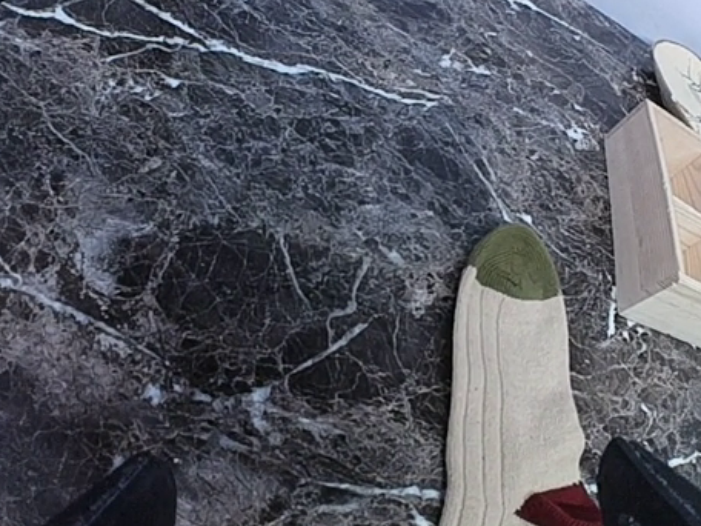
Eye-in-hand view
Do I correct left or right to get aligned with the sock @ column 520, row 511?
Right
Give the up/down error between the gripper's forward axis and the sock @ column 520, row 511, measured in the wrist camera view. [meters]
Down: 0.129 m
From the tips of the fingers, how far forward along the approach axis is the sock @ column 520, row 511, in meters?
0.073 m
